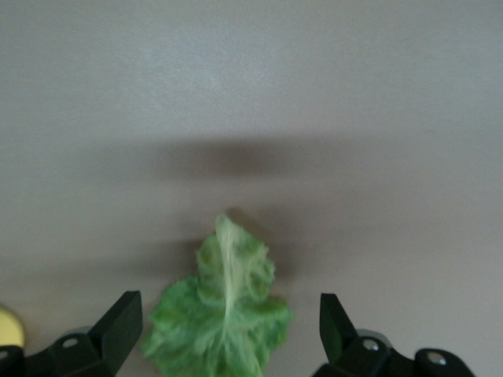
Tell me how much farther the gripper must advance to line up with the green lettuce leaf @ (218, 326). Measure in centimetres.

7.2 centimeters

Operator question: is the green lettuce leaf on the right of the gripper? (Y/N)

N

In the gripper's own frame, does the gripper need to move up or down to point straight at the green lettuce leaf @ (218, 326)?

down

